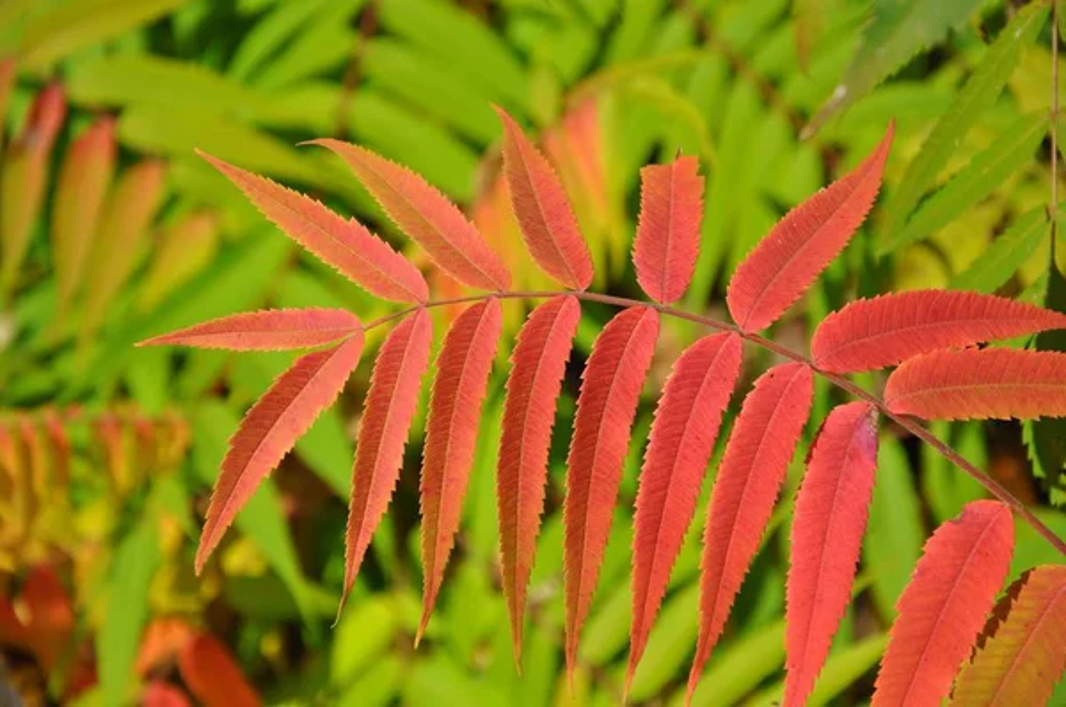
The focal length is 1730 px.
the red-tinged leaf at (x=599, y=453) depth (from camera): 0.429 meters
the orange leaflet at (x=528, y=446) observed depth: 0.435 meters
